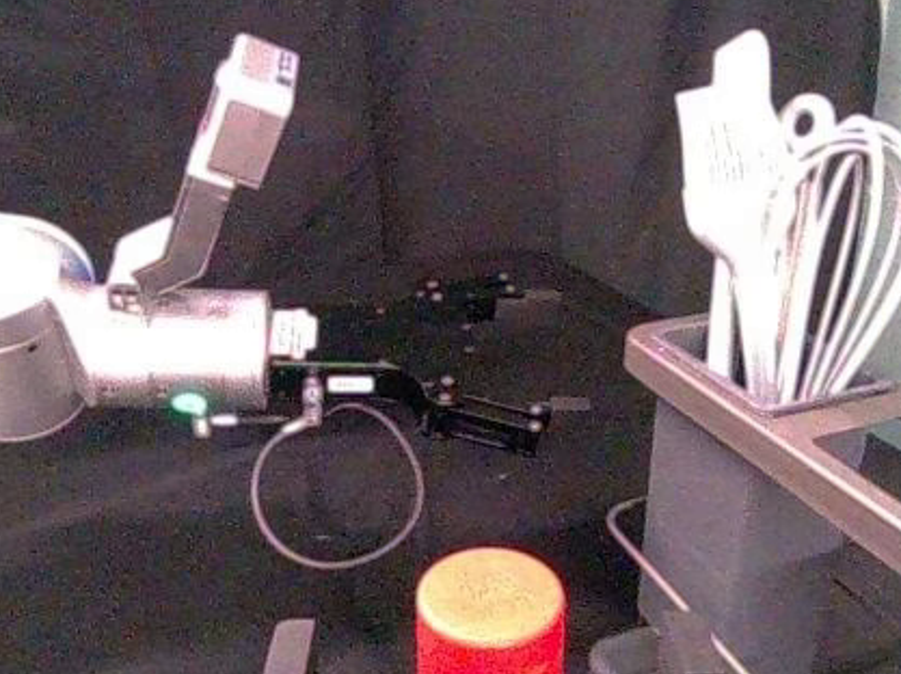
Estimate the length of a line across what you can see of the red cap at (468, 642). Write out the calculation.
True span ≈ 2.7 cm
Edge pixels: (418, 642), (562, 642)
Span in the image = 562 - 418 = 144 px
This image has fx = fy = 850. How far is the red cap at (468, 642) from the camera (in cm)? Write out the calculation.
Distance = focal length · true span / span in the image = 850 · 2.7 / 144 = 15.9 cm
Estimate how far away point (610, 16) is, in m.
0.808
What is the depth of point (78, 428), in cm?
56.9
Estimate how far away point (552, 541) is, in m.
0.451
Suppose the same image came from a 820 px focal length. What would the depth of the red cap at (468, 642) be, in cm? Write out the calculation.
Distance = focal length · true span / span in the image = 820 · 2.7 / 144 = 15.4 cm
